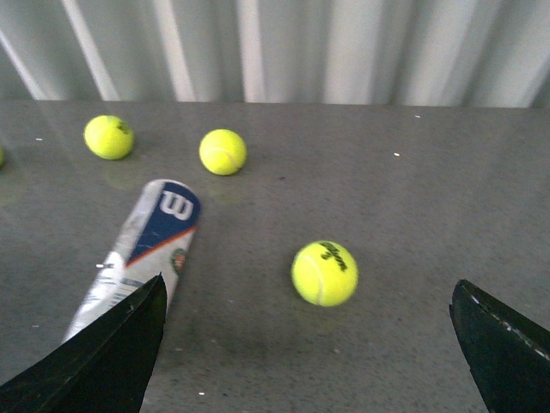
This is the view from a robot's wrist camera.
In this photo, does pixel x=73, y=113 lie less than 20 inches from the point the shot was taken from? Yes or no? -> no
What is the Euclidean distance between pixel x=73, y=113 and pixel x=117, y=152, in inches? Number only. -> 8.2
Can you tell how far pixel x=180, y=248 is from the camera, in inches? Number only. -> 14.7
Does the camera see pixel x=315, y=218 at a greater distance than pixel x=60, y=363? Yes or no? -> yes
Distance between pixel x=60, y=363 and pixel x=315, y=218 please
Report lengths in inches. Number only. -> 15.9
